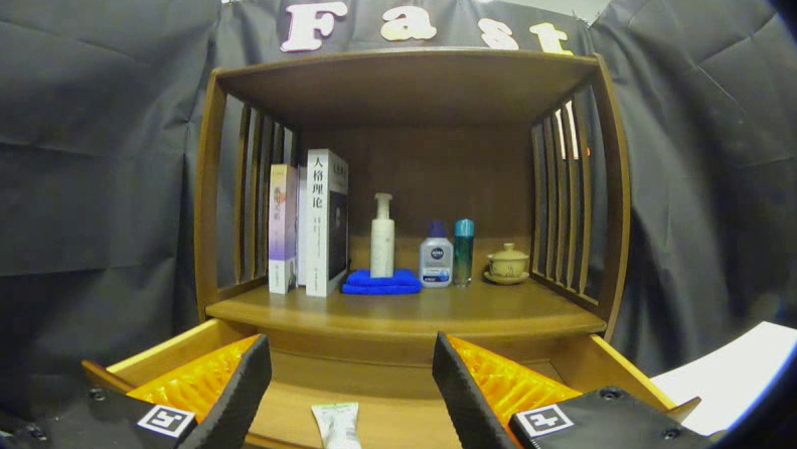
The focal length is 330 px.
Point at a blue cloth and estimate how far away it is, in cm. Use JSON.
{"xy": [403, 283], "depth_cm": 52.5}
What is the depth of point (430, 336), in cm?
33.9
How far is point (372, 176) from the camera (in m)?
0.70
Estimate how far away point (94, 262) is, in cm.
64.0
